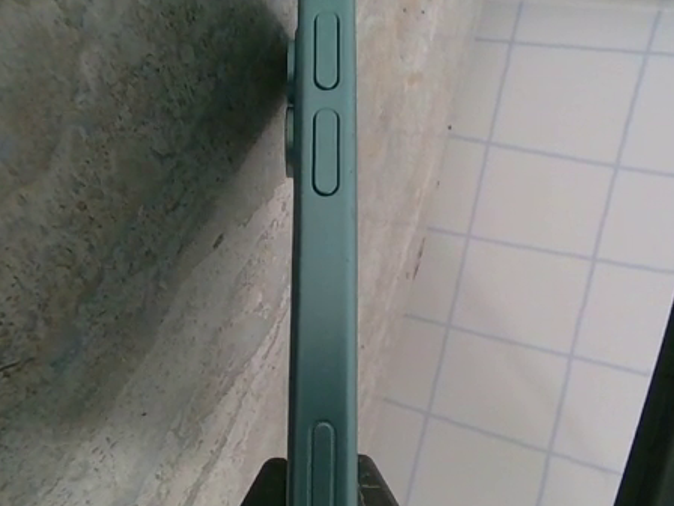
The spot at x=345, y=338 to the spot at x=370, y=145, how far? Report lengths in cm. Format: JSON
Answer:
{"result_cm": 17.2}
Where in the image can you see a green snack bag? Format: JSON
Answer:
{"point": null}
